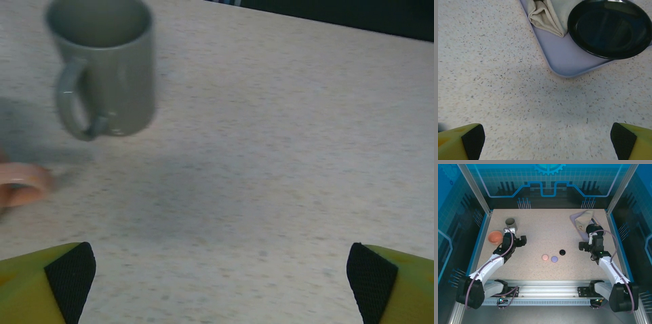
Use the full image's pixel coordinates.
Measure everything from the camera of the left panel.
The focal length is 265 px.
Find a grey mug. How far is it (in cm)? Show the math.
Position in the image: (105, 67)
Endpoints: (61, 71), (154, 66)
Apparent size = sqrt((154 - 61)**2 + (71 - 66)**2) = 93 px
Actual size ~ 7.5 cm
Depth = focal length * actual size / apparent size = 265 * 7.5 / 93 = 21.4 cm
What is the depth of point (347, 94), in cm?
38.0
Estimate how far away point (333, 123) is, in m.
0.346
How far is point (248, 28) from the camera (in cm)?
42.1
